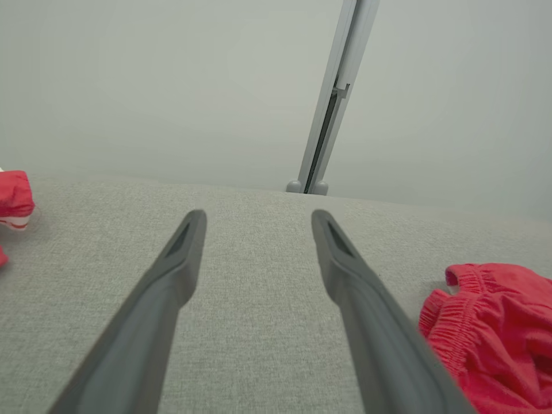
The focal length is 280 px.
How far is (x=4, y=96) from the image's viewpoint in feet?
1.765

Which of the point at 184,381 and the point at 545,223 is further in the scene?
the point at 545,223

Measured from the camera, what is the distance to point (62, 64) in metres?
0.532

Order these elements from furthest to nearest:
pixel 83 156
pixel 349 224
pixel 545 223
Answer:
pixel 83 156, pixel 545 223, pixel 349 224

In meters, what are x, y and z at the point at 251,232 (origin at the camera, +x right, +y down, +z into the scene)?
(-0.027, 0.028, 0.312)

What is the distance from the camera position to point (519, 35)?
671mm

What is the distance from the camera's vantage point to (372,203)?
0.462 m

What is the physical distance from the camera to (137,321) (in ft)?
0.209

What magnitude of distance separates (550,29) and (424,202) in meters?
0.538

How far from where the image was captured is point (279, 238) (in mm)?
309

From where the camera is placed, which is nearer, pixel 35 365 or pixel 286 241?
pixel 35 365

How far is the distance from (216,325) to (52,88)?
0.637 metres

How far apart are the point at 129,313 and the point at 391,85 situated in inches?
30.52

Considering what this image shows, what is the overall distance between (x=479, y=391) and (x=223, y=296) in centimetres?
17.8

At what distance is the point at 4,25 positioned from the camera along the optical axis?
477 mm

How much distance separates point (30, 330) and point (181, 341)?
9.8cm

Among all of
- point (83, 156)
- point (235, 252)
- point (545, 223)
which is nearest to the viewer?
point (235, 252)

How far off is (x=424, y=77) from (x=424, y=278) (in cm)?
60.2

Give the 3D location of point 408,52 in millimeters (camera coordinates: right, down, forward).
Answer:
(313, -365, 656)

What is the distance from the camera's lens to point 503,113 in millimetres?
778

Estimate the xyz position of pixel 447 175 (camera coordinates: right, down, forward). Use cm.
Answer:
(51.8, -9.5, 86.0)

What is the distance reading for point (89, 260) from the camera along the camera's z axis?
23.2 cm

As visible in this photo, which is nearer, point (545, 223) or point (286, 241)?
point (286, 241)
